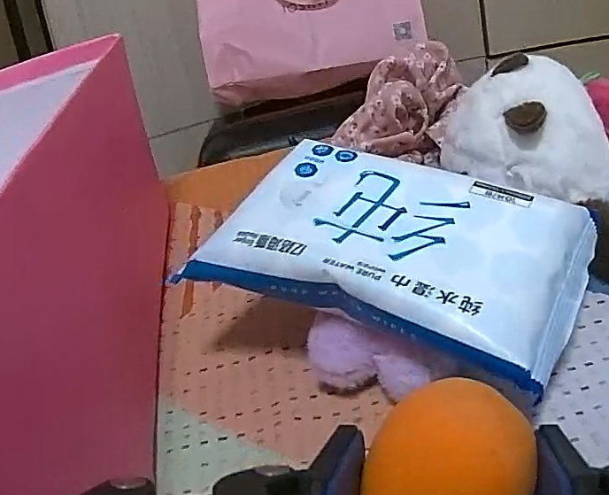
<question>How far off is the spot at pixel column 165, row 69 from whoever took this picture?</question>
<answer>The camera is 101.6 cm from the spot at pixel column 165, row 69.</answer>
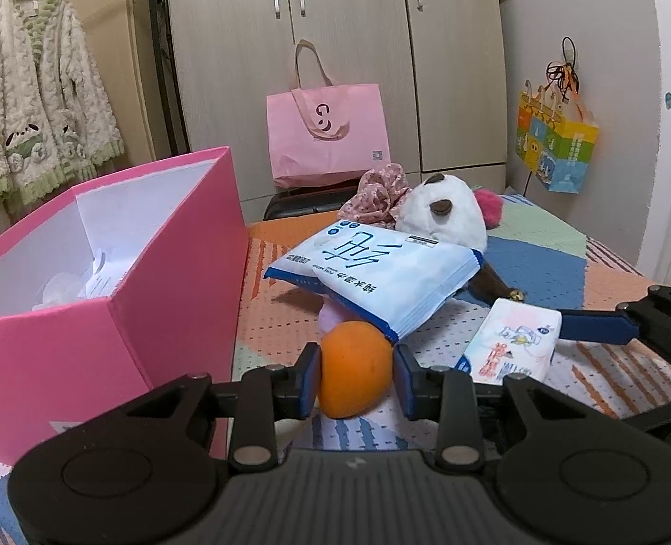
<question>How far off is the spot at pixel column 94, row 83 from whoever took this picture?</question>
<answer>The camera is 77.0 cm from the spot at pixel column 94, row 83.</answer>
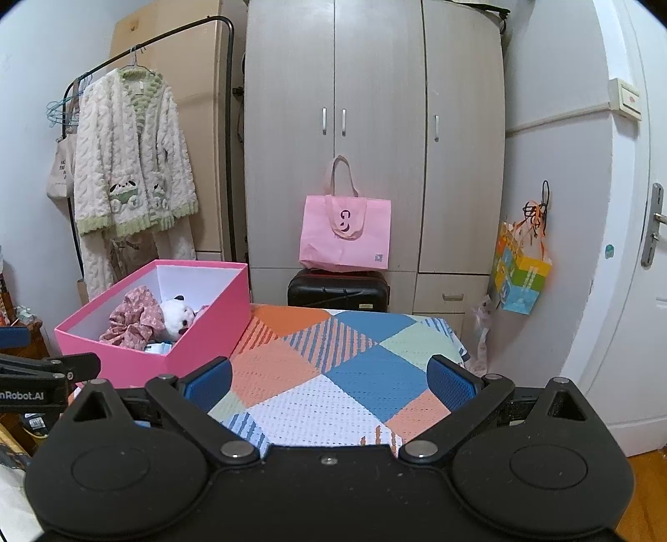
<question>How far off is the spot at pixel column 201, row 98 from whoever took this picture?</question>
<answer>The camera is 110.0 cm from the spot at pixel column 201, row 98.</answer>
